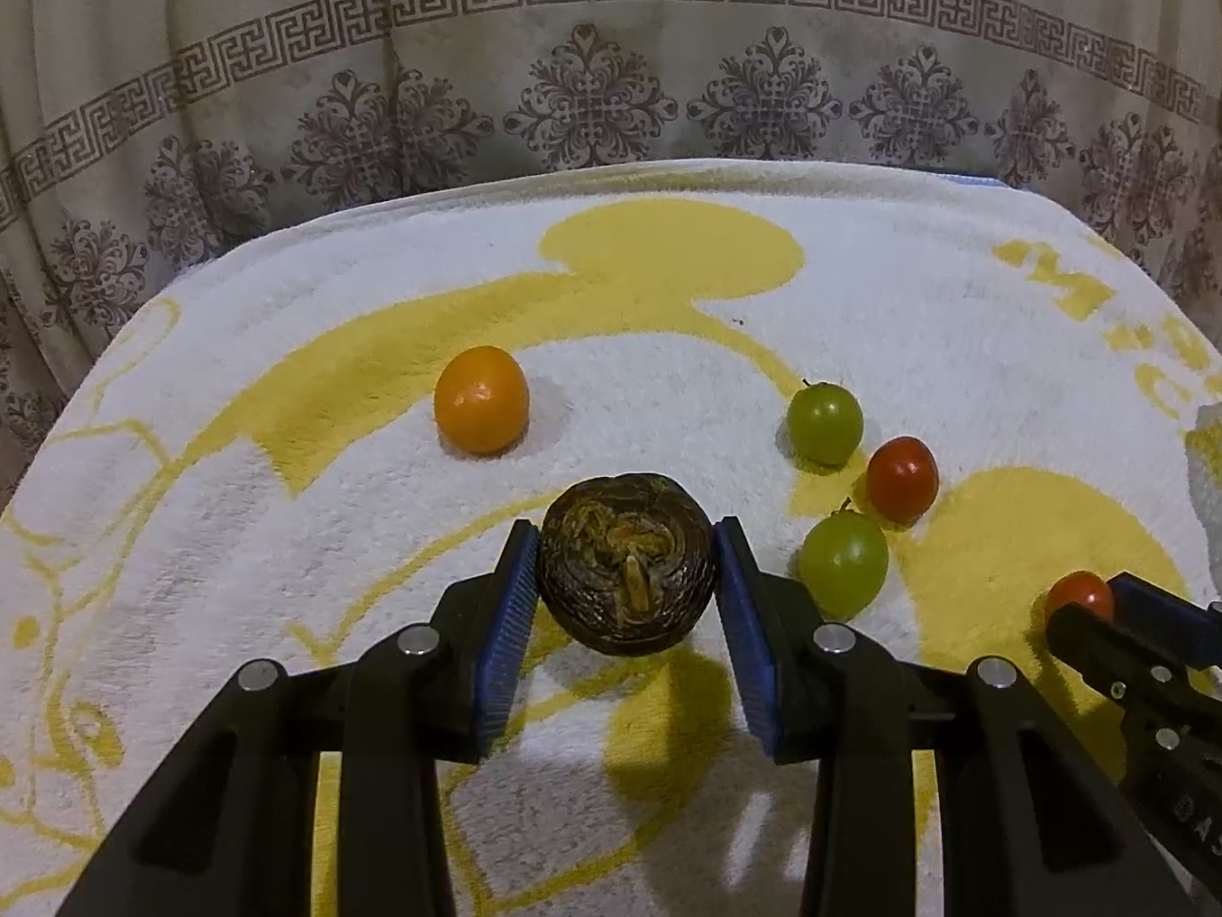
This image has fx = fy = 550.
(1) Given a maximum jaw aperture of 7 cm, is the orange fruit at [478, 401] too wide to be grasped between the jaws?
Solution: No
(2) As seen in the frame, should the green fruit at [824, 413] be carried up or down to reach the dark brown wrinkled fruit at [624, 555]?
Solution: down
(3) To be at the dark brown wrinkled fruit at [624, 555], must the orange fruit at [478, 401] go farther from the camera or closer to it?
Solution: closer
